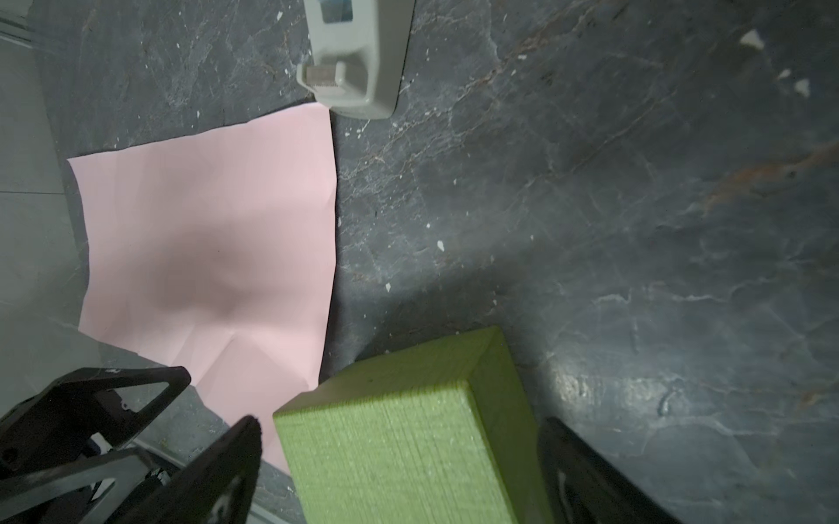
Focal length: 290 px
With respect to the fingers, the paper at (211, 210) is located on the left.
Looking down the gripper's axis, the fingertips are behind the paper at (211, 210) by 24cm.
